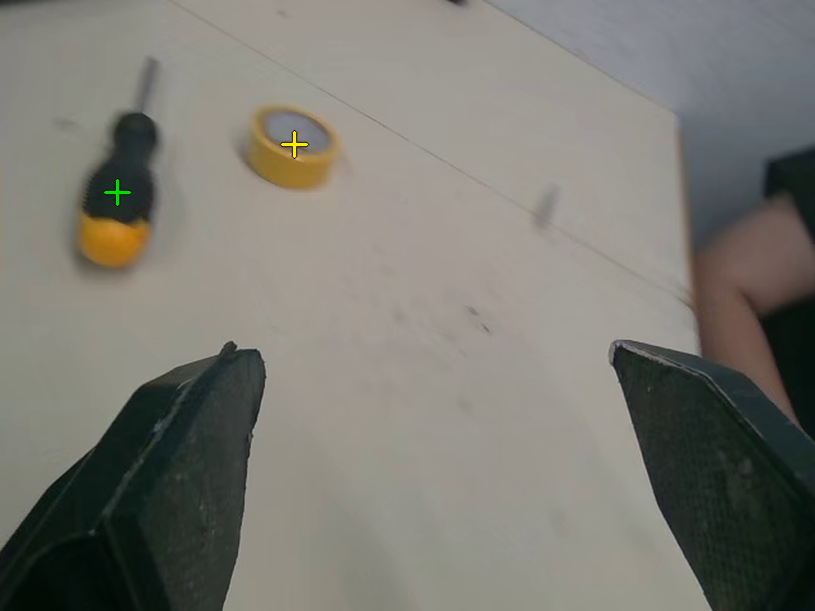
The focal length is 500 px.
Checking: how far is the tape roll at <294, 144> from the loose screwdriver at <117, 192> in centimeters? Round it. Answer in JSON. {"estimate_cm": 10}
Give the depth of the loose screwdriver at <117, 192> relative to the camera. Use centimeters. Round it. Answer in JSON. {"estimate_cm": 19}
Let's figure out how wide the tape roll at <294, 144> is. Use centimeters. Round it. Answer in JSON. {"estimate_cm": 4}
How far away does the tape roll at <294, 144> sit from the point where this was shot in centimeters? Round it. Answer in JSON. {"estimate_cm": 26}
